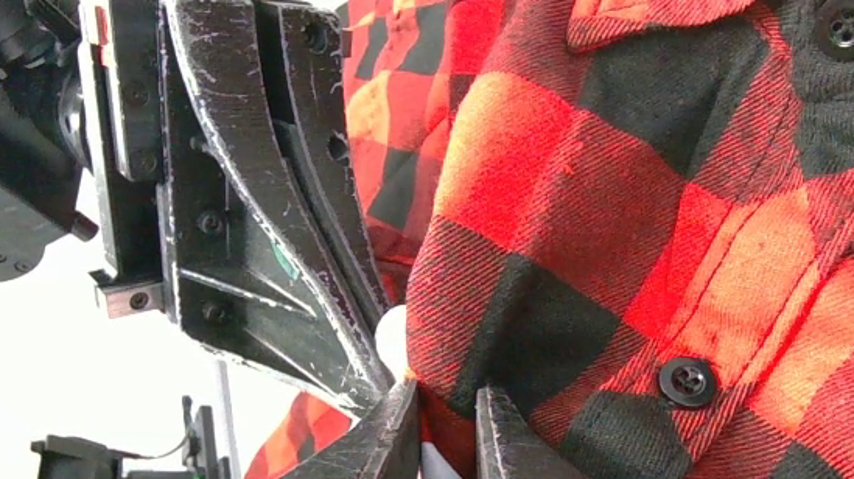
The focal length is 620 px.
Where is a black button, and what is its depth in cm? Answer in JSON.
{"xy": [689, 383], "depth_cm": 12.9}
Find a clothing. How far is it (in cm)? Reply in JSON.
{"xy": [640, 157], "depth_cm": 14.3}
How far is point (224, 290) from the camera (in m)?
0.178
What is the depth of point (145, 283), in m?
0.190
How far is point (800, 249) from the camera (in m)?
0.120
